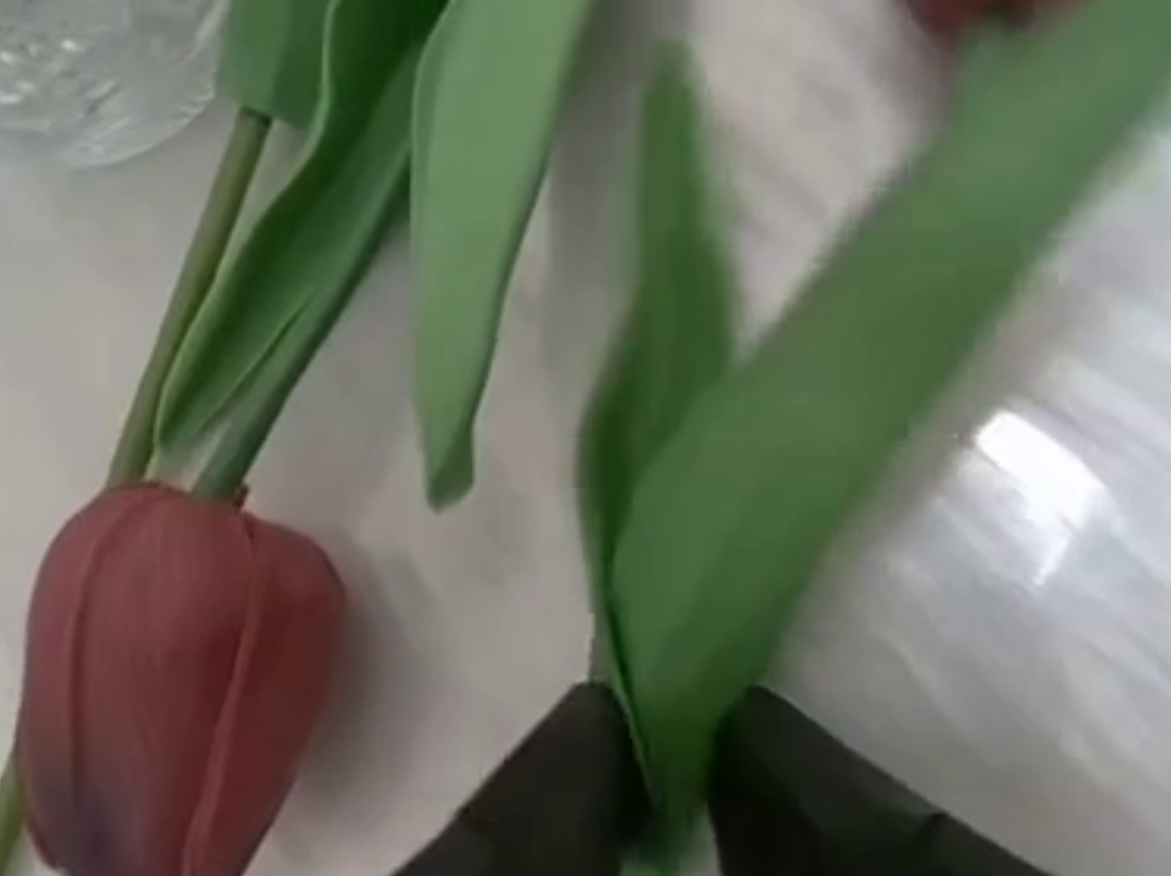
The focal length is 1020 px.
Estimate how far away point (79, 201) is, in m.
0.137
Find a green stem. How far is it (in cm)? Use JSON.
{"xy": [233, 192], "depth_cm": 12.9}
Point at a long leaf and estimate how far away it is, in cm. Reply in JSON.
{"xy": [490, 61], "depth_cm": 10.7}
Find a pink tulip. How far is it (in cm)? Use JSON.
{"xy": [186, 608], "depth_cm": 9.9}
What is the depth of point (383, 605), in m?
0.115
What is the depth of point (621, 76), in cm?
11.4
